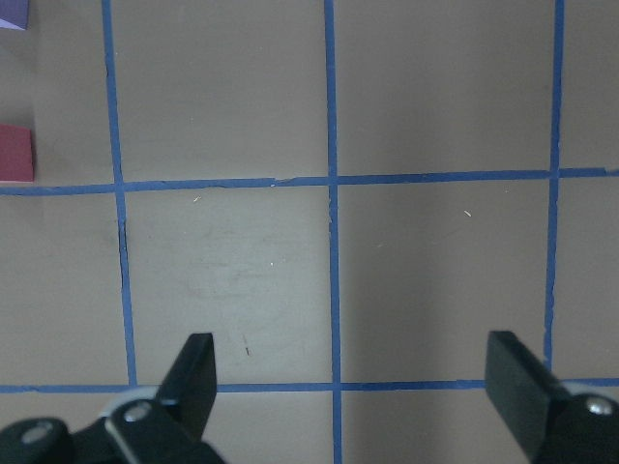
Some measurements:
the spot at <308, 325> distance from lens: 519 mm
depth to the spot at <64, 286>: 523 mm
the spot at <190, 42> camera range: 486 mm
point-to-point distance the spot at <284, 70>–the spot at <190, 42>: 106 mm
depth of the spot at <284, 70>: 486 mm
